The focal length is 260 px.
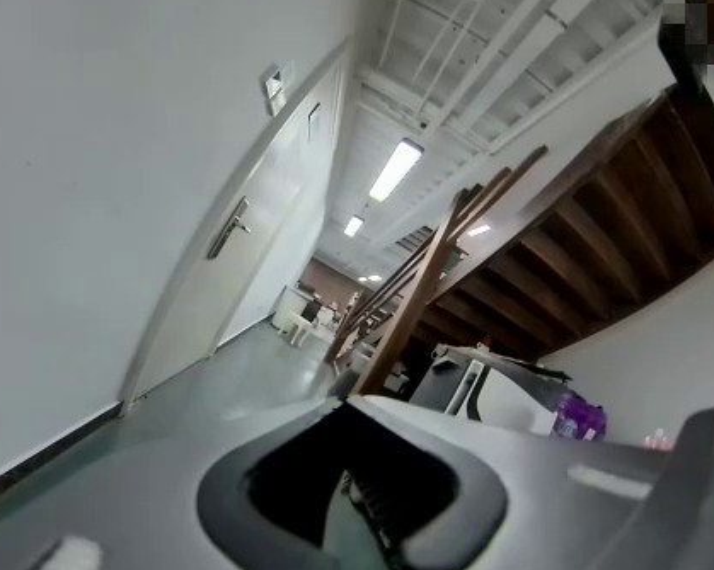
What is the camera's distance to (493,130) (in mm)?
1586

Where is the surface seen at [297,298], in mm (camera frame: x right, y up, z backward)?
(-933, -219, -3940)

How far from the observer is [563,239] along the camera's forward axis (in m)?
1.367

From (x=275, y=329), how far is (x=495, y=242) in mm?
3426

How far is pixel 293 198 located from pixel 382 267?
2.475m

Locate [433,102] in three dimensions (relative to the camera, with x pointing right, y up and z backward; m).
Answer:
(0.524, 1.188, -1.436)

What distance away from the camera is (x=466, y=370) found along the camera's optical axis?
3.764 ft

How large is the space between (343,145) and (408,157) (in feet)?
2.751

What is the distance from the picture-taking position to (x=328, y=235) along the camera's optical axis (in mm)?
4001

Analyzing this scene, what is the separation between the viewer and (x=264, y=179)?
1.183 meters

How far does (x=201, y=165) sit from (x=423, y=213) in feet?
9.166

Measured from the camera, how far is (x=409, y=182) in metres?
2.832

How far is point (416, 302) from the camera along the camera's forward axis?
6.591 ft

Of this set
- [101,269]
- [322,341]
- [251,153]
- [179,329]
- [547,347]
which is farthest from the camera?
[322,341]

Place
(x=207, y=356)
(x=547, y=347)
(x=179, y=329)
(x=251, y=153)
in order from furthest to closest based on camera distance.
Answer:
1. (x=547, y=347)
2. (x=207, y=356)
3. (x=179, y=329)
4. (x=251, y=153)

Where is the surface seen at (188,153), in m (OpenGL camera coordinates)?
(-0.465, 0.365, -0.573)

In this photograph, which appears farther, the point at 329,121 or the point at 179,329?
the point at 329,121

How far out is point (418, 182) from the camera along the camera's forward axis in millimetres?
2741

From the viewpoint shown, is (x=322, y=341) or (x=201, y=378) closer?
(x=201, y=378)

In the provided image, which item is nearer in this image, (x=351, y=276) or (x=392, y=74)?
(x=392, y=74)

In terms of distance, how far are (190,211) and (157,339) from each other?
569 mm

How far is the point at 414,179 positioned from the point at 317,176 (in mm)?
1170

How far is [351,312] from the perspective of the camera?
12.301 feet
